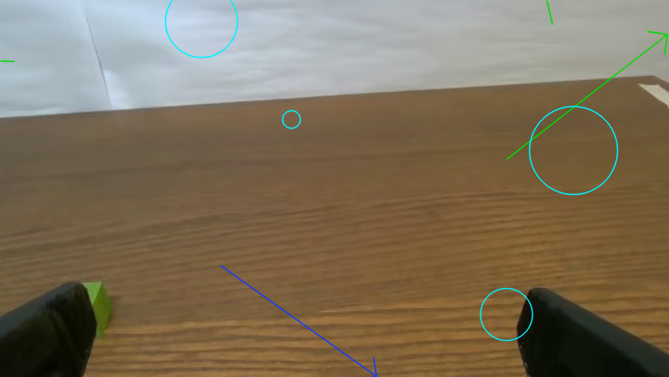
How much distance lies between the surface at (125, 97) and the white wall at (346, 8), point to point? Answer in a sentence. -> Between the surface at (125, 97) and the white wall at (346, 8), the distance is 32.6 cm.
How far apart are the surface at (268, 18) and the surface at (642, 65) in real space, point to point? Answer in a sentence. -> Measured point to point, the surface at (268, 18) and the surface at (642, 65) are 54.6 cm apart.
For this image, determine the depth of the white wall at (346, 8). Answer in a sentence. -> The white wall at (346, 8) has a depth from the camera of 56.1 cm.
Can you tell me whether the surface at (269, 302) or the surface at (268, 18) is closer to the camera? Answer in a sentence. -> Between the surface at (268, 18) and the surface at (269, 302), the nearer to the camera turns out to be the surface at (269, 302).
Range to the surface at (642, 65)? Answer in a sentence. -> The z-distance from the camera to the surface at (642, 65) is 66.4 cm.
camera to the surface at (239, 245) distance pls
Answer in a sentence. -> In this image, the depth of the surface at (239, 245) is roughly 37.0 cm.
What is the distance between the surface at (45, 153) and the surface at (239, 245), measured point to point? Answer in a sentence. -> Measured point to point, the surface at (45, 153) and the surface at (239, 245) are 30.5 cm apart.
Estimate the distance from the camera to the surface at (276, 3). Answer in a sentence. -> The camera depth at the surface at (276, 3) is 54.7 cm.
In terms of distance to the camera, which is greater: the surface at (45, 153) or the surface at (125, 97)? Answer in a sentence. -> Between the surface at (45, 153) and the surface at (125, 97), the more distant from the lens is the surface at (125, 97).
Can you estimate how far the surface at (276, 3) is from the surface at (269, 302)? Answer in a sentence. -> The surface at (269, 302) and the surface at (276, 3) are 39.0 cm apart.
